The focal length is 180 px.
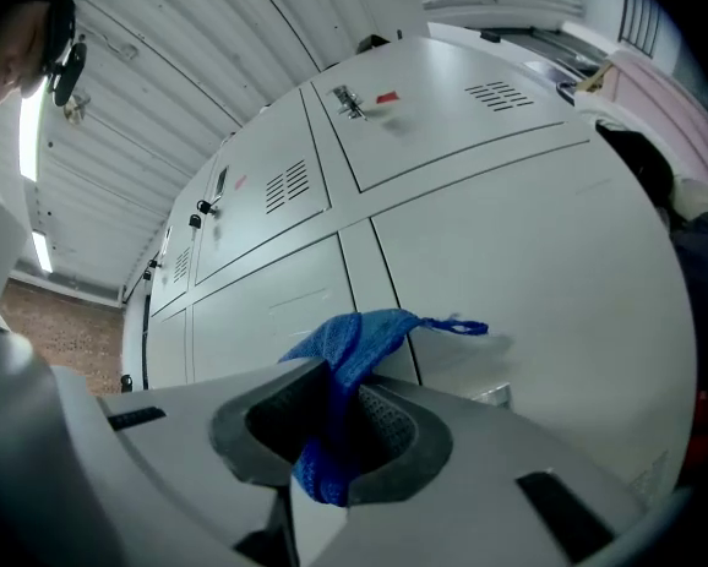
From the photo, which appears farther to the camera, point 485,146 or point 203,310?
point 203,310

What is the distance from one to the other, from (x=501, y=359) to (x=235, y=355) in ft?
0.790

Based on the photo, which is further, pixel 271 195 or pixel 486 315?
pixel 271 195

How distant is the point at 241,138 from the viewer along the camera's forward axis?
1.078ft

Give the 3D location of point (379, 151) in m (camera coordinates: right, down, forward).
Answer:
(0.028, -0.135, 0.165)

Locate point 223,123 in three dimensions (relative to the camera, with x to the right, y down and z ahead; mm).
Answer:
(-985, -1237, 931)

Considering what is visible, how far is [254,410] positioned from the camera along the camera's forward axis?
5.4 cm

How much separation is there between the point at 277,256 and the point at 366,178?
121mm

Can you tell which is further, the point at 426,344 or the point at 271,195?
the point at 271,195

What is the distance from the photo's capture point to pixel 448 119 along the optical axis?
0.468 feet

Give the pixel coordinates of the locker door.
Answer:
(524, 247)

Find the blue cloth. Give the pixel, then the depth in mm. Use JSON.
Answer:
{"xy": [352, 348], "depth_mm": 99}

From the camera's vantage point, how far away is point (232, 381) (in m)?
0.066

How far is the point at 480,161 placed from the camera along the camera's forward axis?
0.410 feet

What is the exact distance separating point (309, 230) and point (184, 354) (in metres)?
0.290

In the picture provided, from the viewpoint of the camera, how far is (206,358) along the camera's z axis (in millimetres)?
198

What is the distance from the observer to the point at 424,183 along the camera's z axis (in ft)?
0.461

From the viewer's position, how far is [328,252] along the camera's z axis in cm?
16.0

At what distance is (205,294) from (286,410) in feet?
0.817
